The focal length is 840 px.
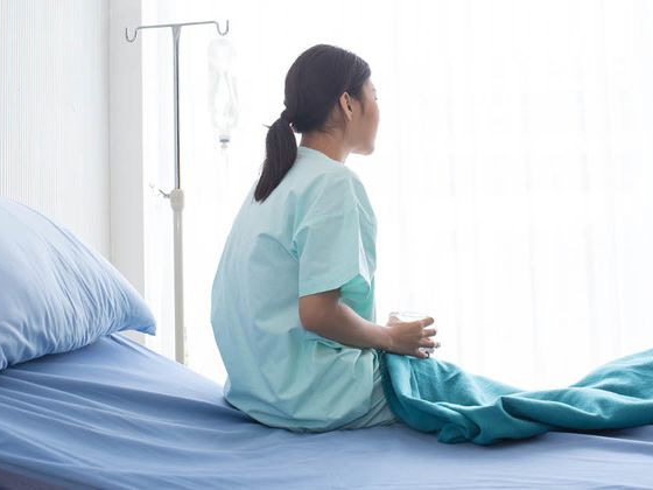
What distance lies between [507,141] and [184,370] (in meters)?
1.66

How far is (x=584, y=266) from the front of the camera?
110 inches

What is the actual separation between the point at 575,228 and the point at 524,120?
400 millimetres

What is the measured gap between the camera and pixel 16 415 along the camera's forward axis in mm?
1047

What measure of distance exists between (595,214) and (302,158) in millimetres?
1693

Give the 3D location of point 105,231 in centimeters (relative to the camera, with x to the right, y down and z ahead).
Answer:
(-72, -4, 276)

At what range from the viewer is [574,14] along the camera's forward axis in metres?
2.82

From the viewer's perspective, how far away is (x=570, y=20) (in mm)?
2817

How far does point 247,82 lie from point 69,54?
706mm

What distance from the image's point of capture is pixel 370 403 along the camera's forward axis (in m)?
1.27

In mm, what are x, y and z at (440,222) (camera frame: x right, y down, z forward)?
(388, -78, 2860)

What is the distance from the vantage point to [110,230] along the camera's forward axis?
2.81 m

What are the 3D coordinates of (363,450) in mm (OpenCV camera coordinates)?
(49, 272, 1108)

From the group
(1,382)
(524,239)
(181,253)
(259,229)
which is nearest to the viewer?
(1,382)

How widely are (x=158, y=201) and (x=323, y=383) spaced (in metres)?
1.85

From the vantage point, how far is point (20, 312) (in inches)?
43.4

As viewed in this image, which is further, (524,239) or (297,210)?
(524,239)

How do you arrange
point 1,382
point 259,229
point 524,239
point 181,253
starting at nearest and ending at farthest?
point 1,382 → point 259,229 → point 181,253 → point 524,239

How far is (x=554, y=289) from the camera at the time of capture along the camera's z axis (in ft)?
9.19

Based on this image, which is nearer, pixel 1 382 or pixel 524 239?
pixel 1 382

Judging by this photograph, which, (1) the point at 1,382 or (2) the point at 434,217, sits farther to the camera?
(2) the point at 434,217

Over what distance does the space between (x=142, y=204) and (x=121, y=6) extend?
66cm

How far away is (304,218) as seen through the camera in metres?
1.27
